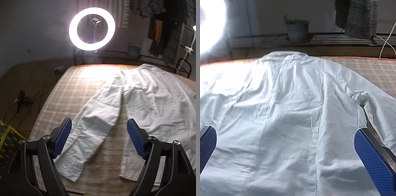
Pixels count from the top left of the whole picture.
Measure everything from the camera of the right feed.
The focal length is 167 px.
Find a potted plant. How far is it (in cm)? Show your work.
Position in the image: (298, 29)
Edge pixels: (295, 18), (299, 43)
Size in the image = sqrt((299 - 295)^2 + (43 - 18)^2) = 25 px
True size ≈ 13.4 cm
Depth = focal length * true size / size in the image = 167 * 13.4 / 25 = 89.5 cm
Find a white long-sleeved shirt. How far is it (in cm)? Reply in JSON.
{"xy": [282, 134], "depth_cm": 27.6}
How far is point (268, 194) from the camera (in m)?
0.186
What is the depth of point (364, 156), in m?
0.090
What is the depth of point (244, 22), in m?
1.242
